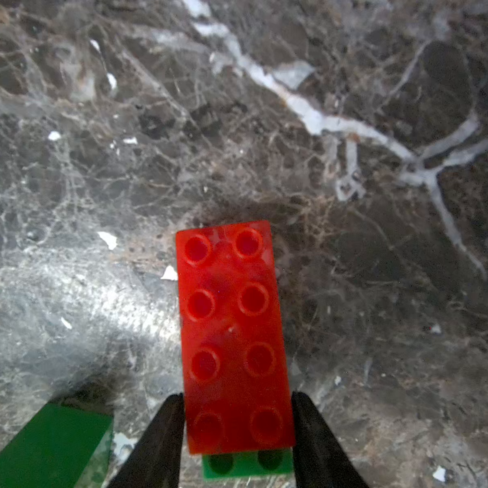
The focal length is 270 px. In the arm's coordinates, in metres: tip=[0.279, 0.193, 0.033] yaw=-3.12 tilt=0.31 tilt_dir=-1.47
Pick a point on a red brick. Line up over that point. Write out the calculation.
Red brick: pixel (233, 334)
Where the gripper would land: (234, 407)
Gap right in the image ≈ 0.000 m
Gap up in the image ≈ 0.028 m
Image right, in the arm's axes = (cos(yaw), sin(yaw)) = (cos(-3.12), sin(-3.12)) = (-1.000, -0.022)
Image up, in the arm's axes = (-sin(yaw), cos(yaw)) = (0.022, -1.000)
Move = gap right × image right + gap up × image up = 0.000 × (-1.000, -0.022) + 0.028 × (0.022, -1.000) = (0.001, -0.028) m
New position = tip + move = (0.279, 0.193) + (0.001, -0.028) = (0.280, 0.165) m
Length of the move = √(0.001² + (-0.028)²) = 0.028 m
Lined up before moving (within 0.02 m)? 0.028 ≥ 0.02, so no
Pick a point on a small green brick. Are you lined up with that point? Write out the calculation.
Small green brick: pixel (247, 462)
Where the gripper would land: (234, 407)
Gap right in the image ≈ 0.005 m
Gap up in the image ≈ -0.011 m
Image right, in the arm's axes = (cos(yaw), sin(yaw)) = (cos(-3.12), sin(-3.12)) = (-1.000, -0.022)
Image up, in the arm's axes = (-sin(yaw), cos(yaw)) = (0.022, -1.000)
Move = gap right × image right + gap up × image up = 0.005 × (-1.000, -0.022) + (-0.011) × (0.022, -1.000) = (-0.005, 0.011) m
New position = tip + move = (0.279, 0.193) + (-0.005, 0.011) = (0.274, 0.204) m
Length of the move = √((-0.005)² + 0.011²) = 0.012 m
Lined up (within 0.02 m)? 0.012 < 0.02, so yes
